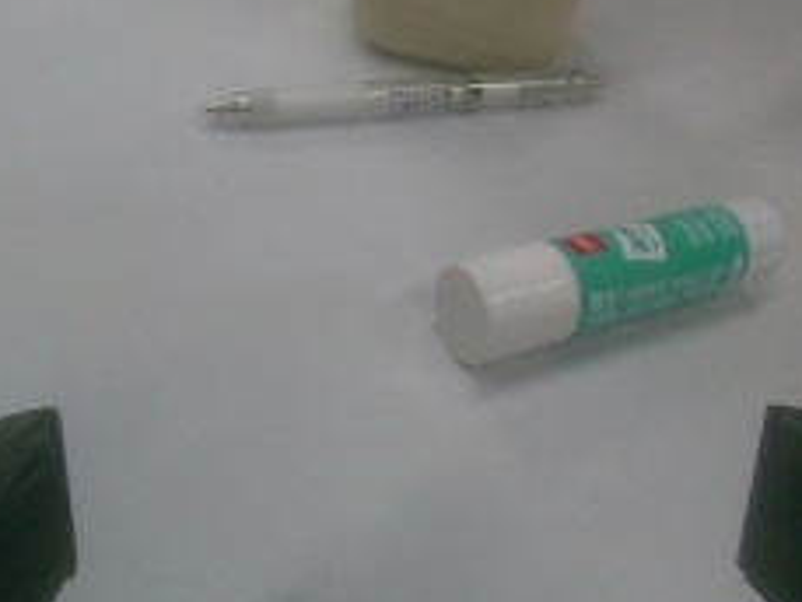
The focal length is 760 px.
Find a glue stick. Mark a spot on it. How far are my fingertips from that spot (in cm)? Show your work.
Where the fingertips would meet: at (398, 442), depth ≈ 11.4 cm
Glue stick: at (537, 295), depth ≈ 17.8 cm
Ahead = object depth - fingertip depth = 17.8 - 11.4 = 6.4 cm
Right of the fingertips ≈ 3.8 cm
Down from the fingertips ≈ -3.0 cm
Straight-line distance = sqrt(ahead^2 + right^2 + down^2) = sqrt(6.4^2 + 3.8^2 + (-3.0)^2) = 8.0 cm
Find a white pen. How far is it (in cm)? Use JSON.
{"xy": [450, 92], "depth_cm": 26.0}
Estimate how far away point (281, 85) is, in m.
0.268
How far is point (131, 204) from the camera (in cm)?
21.9
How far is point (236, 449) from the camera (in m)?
0.170
